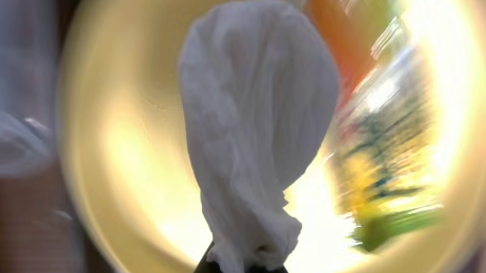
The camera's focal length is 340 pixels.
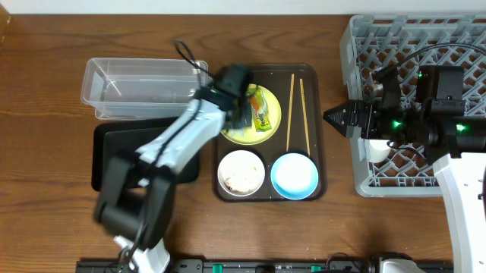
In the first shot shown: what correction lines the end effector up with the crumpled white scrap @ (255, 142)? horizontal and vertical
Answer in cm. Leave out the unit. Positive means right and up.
[0.6, 3.1]
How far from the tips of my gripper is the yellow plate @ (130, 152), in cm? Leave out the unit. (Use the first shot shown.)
7.2
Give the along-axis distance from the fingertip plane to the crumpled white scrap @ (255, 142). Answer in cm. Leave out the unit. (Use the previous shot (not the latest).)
0.8
